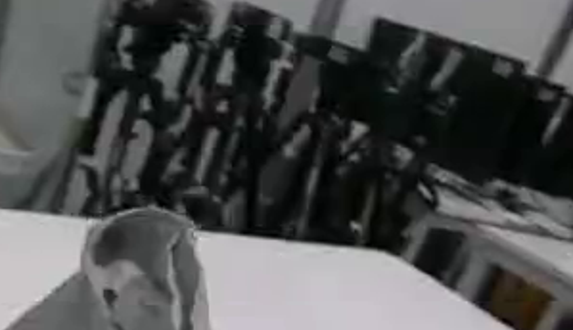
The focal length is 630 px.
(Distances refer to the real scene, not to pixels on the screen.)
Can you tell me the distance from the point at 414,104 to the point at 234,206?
0.53 meters

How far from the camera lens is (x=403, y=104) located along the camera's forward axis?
1665mm

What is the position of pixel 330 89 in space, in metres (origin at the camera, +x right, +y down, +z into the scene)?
(0.098, -0.179, 1.613)

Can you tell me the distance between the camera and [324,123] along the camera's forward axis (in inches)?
63.61

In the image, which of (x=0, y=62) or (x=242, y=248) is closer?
(x=242, y=248)

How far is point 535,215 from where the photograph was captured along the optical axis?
229.4 centimetres

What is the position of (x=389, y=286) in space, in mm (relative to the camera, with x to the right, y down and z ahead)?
(131, 160, 849)

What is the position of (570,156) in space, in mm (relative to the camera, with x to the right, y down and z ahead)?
(847, -16, 2139)

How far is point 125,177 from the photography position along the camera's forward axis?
1200 millimetres

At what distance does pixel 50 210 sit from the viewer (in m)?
0.92

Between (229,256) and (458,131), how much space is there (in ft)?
4.53

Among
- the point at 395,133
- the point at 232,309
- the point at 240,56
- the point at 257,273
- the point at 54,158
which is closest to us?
the point at 232,309

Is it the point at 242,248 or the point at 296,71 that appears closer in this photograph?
the point at 242,248

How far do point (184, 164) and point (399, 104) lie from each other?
57.1 cm

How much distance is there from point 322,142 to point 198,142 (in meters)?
0.39

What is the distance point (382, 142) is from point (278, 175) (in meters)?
0.35

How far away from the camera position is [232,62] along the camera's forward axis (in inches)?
57.40

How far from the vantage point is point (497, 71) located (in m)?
1.92

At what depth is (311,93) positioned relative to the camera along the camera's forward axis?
5.713 feet

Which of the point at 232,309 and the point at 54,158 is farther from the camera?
the point at 54,158

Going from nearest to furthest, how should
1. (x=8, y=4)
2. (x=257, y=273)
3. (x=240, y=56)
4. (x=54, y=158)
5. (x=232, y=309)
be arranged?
(x=232, y=309) → (x=257, y=273) → (x=54, y=158) → (x=8, y=4) → (x=240, y=56)

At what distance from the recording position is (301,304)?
2.188ft

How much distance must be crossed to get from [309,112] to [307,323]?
105.2 centimetres
